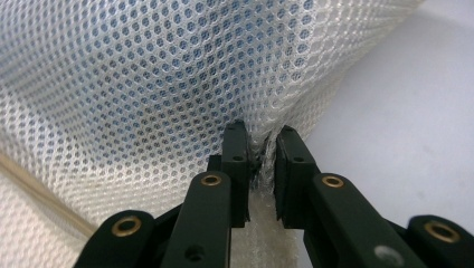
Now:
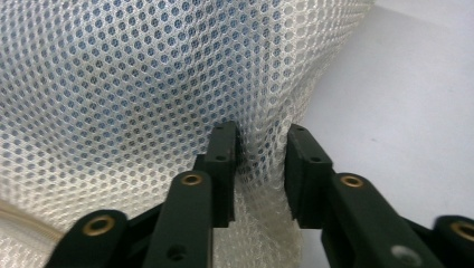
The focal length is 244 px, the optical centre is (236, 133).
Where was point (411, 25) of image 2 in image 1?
out of view
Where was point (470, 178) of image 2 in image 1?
out of view
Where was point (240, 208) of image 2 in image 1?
hidden
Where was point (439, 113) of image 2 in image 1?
out of view
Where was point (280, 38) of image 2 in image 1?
out of view
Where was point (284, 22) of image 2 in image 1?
out of view
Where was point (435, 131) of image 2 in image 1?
out of view
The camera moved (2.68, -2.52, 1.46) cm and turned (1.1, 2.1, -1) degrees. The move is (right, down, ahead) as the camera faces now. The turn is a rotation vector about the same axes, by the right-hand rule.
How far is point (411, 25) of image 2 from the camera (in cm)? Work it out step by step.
Same point in image 1: out of view, so can't triangulate
Depth ≈ 18.1 cm
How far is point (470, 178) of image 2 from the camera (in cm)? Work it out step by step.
Same point in image 1: out of view, so can't triangulate
Depth ≈ 11.9 cm
